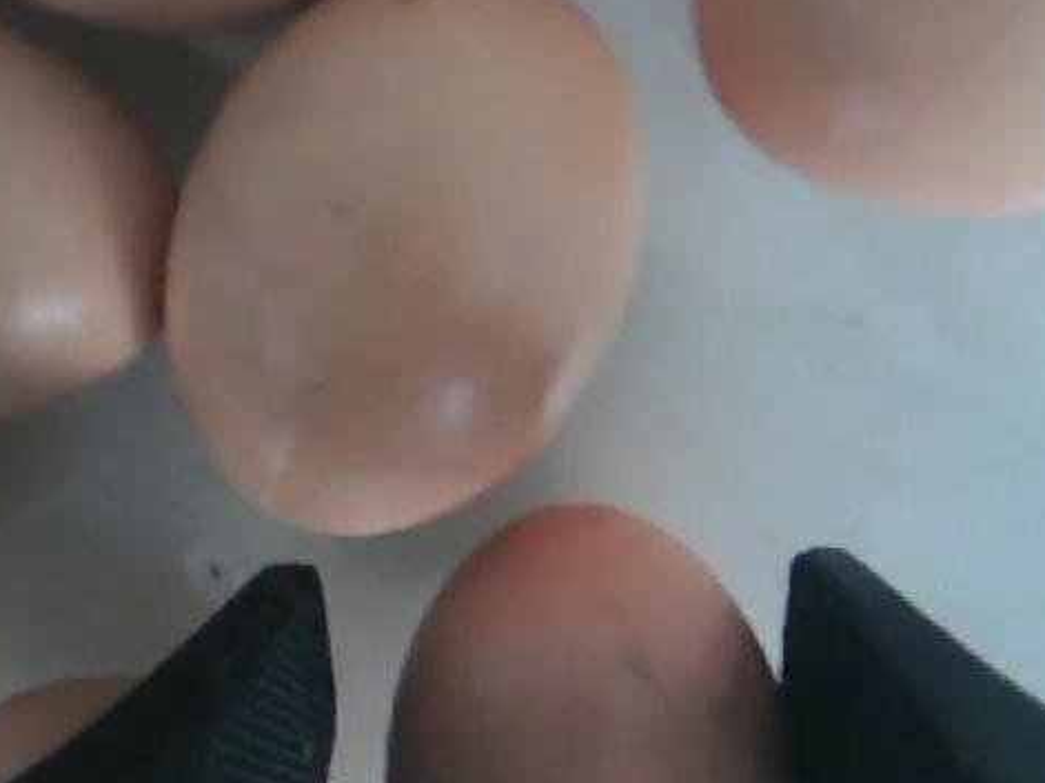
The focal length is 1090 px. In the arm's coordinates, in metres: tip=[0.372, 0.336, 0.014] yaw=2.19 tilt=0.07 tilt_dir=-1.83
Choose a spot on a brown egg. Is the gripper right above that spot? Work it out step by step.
Brown egg: at (407, 234)
Spot straight below the gripper: (554, 638)
Offset right in the picture ≈ -0.014 m
Offset up in the picture ≈ 0.048 m
Picture right, in the arm's axes = (cos(yaw), sin(yaw)) = (cos(2.19), sin(2.19)) = (-0.580, 0.814)
Picture up, in the arm's axes = (-sin(yaw), cos(yaw)) = (-0.814, -0.580)
Move = offset right * picture right + offset up * picture up = -0.014 * (-0.580, 0.814) + 0.048 * (-0.814, -0.580) = (-0.031, -0.039) m
New position = tip + move = (0.372, 0.336) + (-0.031, -0.039) = (0.341, 0.297) m
Length of the move = sqrt((-0.031)^2 + (-0.039)^2) = 0.050 m
Lined up (within 0.02 m)? 0.050 >= 0.02, so no
